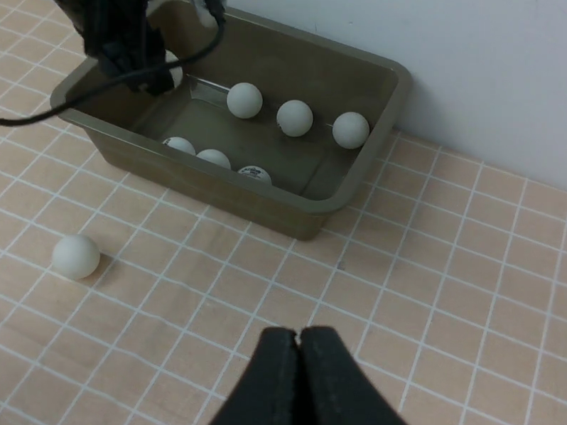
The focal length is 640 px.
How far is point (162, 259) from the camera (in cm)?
61.2
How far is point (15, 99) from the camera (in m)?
0.75
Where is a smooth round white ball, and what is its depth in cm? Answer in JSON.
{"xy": [74, 257], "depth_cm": 57.3}
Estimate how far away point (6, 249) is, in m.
0.61
